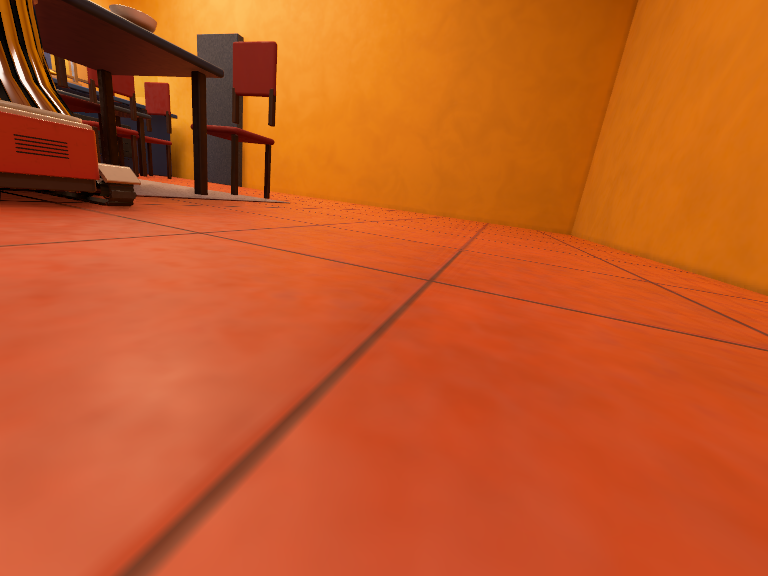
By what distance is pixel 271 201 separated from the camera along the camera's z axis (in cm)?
232.9

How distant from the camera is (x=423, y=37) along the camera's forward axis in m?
4.11

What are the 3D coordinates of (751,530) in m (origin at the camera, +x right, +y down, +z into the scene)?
(0.201, 0.132, 0.175)

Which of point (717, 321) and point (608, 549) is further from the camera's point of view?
point (717, 321)

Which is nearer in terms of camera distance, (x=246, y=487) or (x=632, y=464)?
(x=246, y=487)

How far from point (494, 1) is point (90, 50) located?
4.11m

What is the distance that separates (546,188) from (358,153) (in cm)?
260.6

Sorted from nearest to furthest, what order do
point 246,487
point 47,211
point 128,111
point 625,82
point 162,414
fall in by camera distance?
point 246,487 → point 162,414 → point 47,211 → point 625,82 → point 128,111

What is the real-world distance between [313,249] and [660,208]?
2.19 meters

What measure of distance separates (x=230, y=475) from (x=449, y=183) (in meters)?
4.58

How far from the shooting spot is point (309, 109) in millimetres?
4810

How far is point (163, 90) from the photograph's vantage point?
425.8 cm

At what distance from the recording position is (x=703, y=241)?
57.71 inches

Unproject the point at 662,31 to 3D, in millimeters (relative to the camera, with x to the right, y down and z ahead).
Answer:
(2181, -2008, 2515)

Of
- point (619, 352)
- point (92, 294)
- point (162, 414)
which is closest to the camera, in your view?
point (162, 414)

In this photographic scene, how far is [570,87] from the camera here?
3.72m

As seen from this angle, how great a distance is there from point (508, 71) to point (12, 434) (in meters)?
4.89

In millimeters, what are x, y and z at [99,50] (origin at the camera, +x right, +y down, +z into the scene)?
(-1524, -1272, 1720)

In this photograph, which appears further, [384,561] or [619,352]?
[619,352]

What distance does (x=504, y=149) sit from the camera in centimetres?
407.4

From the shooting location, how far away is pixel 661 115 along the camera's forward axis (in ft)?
7.21

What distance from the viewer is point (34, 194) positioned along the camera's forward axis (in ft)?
3.64

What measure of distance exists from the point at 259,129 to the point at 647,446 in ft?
19.71
